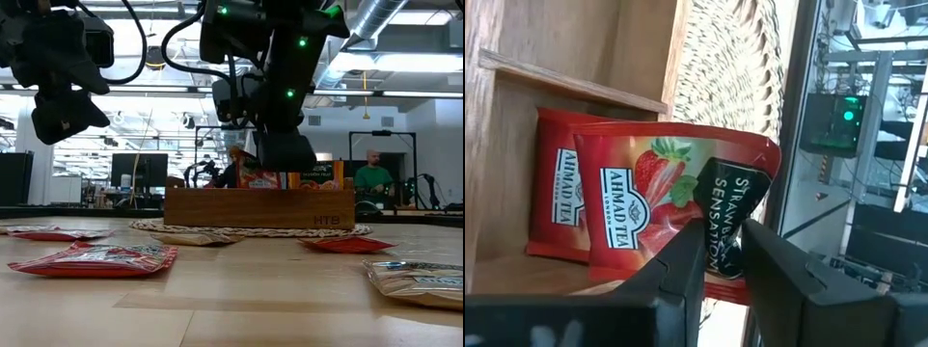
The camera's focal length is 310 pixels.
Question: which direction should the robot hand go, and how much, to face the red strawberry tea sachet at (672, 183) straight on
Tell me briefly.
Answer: About 1.7 centimeters left and 1.7 centimeters up.

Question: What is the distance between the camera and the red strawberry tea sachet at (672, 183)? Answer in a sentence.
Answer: The camera is 10.2 centimeters from the red strawberry tea sachet at (672, 183).

